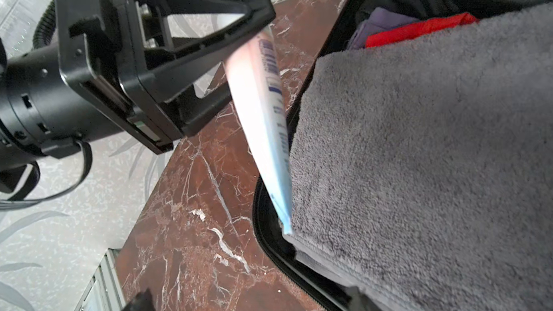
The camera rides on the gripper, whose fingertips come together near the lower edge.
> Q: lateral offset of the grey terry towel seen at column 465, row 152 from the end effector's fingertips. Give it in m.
Right by 0.144 meters.
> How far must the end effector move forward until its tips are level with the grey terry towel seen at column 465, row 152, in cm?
Around 9.3 centimeters.
